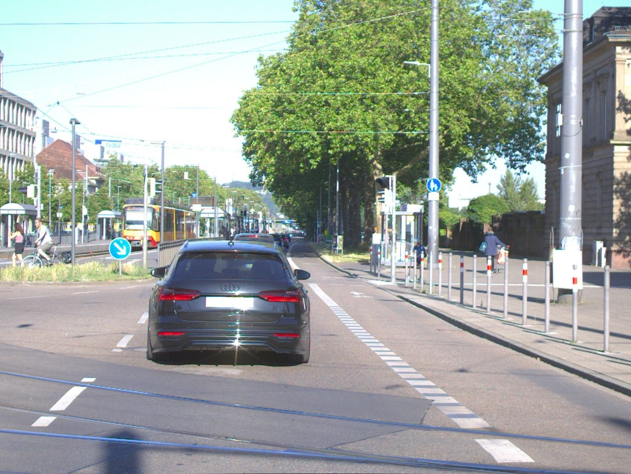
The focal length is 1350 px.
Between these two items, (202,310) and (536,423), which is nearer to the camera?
(536,423)

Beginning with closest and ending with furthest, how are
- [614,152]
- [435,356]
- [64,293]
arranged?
[435,356] → [64,293] → [614,152]

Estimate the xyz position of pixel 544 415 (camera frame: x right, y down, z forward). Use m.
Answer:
(1.93, 1.50, 11.45)

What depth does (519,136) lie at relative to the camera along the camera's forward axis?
78.3m

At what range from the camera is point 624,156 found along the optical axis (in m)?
57.3

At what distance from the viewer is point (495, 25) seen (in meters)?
73.7

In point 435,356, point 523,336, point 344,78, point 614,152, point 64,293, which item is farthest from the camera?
point 344,78

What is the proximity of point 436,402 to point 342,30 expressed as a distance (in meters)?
63.1

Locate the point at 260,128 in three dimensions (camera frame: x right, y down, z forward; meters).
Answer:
(-3.21, -6.22, 78.33)

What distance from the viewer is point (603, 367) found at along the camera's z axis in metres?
15.6

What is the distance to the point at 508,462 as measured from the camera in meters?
8.99

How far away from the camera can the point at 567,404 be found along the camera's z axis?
1234 cm

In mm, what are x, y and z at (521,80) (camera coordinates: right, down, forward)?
(11091, -8382, 72942)

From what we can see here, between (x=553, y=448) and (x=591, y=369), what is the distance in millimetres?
6004

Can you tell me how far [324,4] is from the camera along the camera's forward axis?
259 ft

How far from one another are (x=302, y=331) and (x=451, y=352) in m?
4.24

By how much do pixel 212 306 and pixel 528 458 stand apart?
5.58 m

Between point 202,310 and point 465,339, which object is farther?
point 465,339

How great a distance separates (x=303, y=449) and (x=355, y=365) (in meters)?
6.52

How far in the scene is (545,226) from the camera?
77.0 metres

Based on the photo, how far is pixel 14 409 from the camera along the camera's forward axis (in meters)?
11.4

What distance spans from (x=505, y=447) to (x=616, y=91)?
52.5 meters

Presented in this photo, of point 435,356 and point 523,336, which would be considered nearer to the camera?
point 435,356
